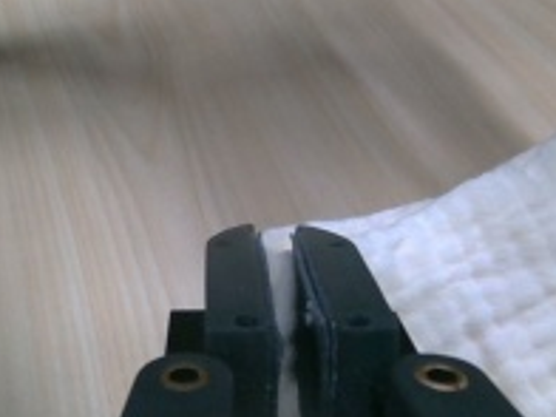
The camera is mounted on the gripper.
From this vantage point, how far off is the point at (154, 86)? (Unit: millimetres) 236 mm.
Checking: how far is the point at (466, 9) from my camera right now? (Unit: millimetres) 239 mm.
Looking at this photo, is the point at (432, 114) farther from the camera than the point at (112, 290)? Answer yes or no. Yes.
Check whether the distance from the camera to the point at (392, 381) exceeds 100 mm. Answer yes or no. No.
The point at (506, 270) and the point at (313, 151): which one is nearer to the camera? The point at (506, 270).
